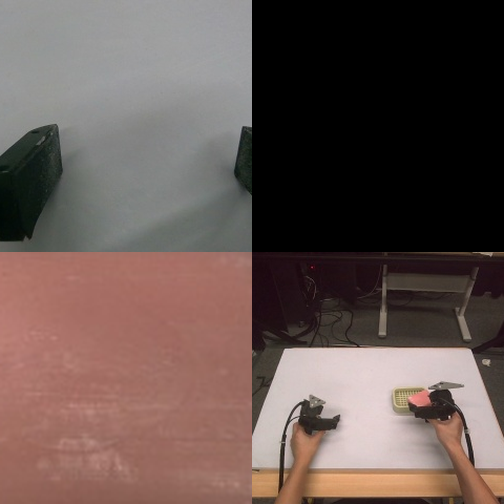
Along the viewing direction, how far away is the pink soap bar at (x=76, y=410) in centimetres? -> 7.0
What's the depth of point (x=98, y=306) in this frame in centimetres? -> 7.9
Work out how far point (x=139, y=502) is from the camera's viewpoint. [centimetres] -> 6.7
